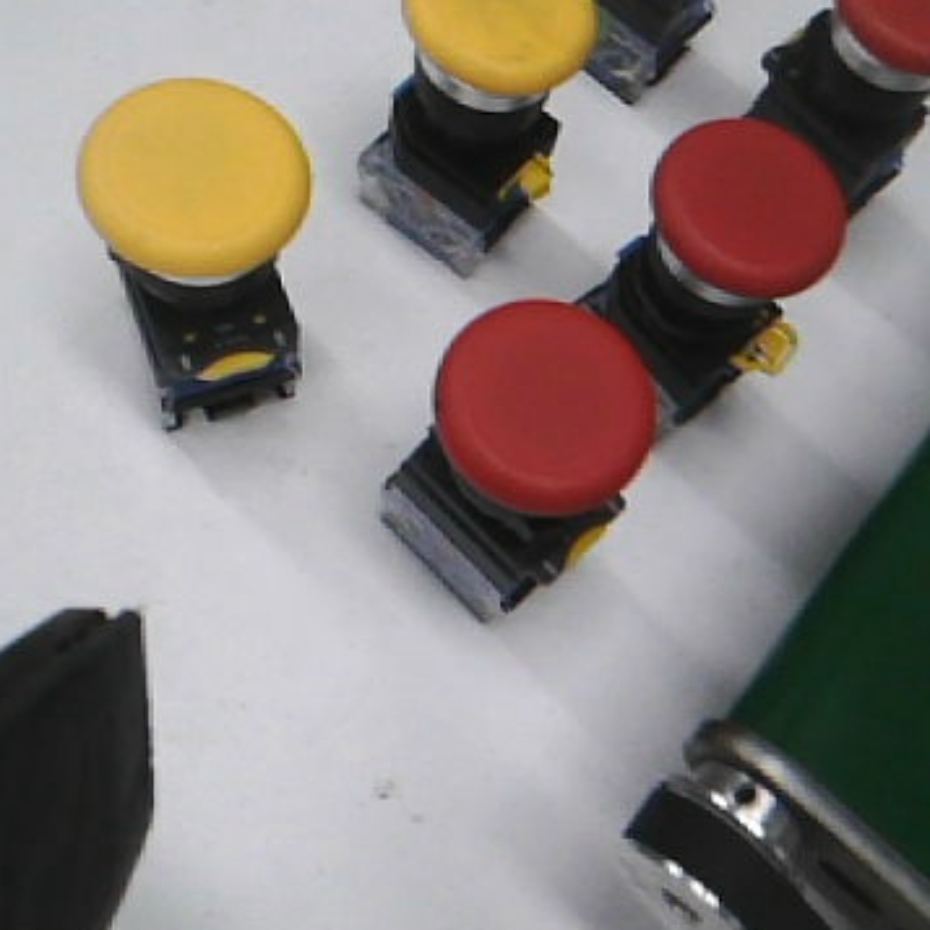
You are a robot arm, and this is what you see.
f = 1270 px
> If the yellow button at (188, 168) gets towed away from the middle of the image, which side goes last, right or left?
right
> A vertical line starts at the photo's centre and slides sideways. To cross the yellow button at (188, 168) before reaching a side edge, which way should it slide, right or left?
left
